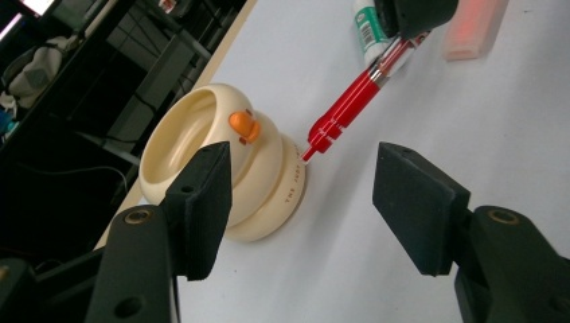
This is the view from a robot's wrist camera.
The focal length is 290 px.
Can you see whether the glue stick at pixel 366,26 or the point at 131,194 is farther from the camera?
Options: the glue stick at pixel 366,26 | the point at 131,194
the point at 131,194
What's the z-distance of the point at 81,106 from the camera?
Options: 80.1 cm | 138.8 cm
138.8 cm
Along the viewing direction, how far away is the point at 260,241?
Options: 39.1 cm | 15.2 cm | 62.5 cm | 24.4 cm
24.4 cm
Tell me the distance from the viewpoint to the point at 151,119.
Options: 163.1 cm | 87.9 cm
163.1 cm
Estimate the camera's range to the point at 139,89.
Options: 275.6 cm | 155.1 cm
155.1 cm
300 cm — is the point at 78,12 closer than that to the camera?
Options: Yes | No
Yes
